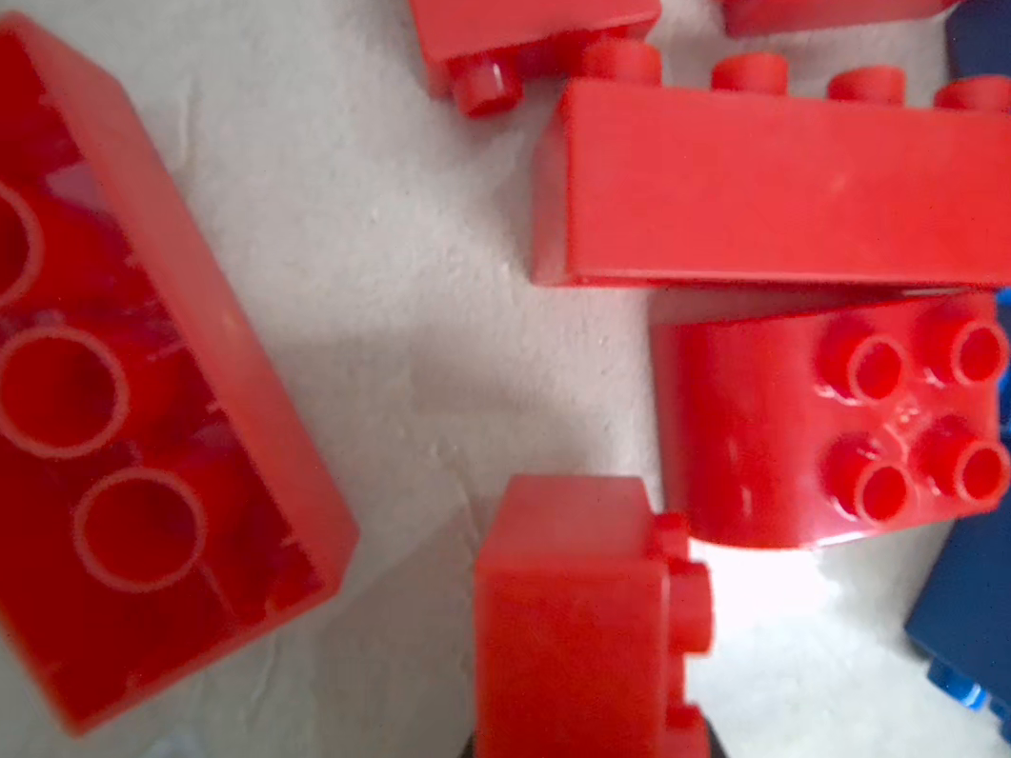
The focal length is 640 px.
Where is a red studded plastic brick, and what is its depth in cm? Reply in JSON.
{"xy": [590, 600], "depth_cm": 6.3}
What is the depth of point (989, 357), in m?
0.09
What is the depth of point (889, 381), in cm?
8.9
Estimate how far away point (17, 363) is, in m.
0.07
